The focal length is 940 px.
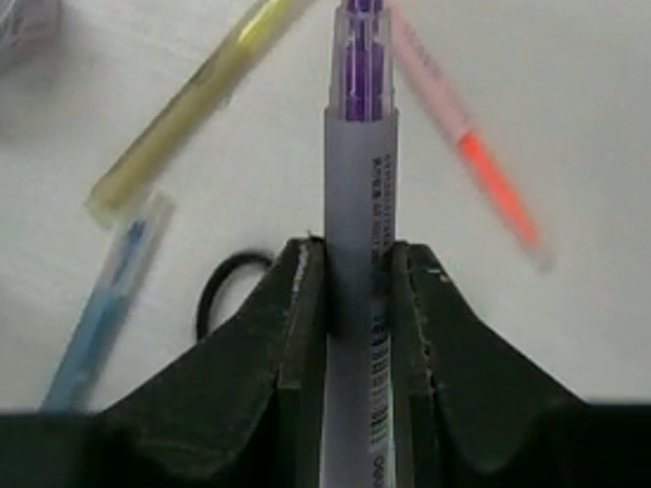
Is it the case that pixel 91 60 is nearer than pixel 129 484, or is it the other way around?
pixel 129 484

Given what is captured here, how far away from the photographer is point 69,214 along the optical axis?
336 millimetres

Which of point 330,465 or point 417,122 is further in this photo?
point 417,122

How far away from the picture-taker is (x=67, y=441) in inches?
1.49

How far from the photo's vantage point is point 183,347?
13.05 inches

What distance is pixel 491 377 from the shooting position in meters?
0.09

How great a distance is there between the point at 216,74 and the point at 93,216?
67 millimetres

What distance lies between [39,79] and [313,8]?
0.342 feet

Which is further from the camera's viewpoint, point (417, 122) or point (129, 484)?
point (417, 122)

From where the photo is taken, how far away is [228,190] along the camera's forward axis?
336mm

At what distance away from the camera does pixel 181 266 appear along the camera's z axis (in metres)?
0.33

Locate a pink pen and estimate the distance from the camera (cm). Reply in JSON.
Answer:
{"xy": [441, 100], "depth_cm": 33.2}

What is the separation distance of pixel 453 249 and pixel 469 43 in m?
0.08

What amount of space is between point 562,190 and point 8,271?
7.82 inches

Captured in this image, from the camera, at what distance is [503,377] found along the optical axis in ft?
0.29

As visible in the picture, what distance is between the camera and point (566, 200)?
0.33m

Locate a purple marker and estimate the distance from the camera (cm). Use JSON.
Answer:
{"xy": [361, 124], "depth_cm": 13.1}

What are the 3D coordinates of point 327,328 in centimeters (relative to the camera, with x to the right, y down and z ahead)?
(0.0, 1.3, 14.7)

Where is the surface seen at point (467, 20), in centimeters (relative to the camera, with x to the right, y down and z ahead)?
(5.3, -8.3, 33.9)
